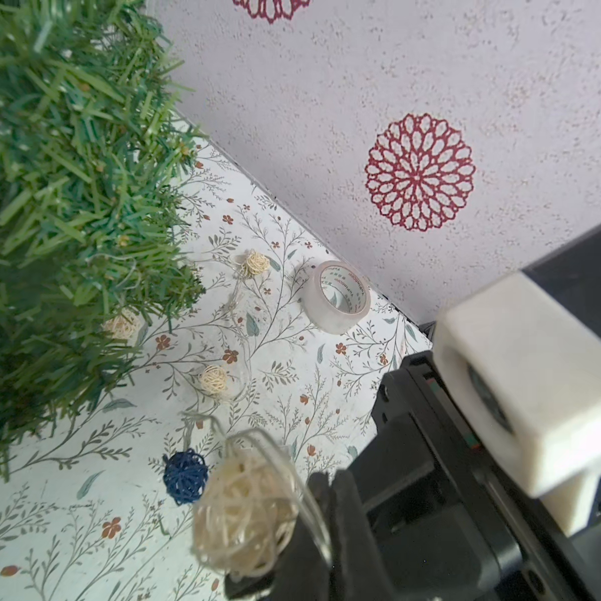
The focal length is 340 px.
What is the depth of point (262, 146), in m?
0.614
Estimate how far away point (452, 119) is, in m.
0.469
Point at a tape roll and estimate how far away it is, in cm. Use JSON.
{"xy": [332, 280], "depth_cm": 53.4}
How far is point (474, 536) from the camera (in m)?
0.103
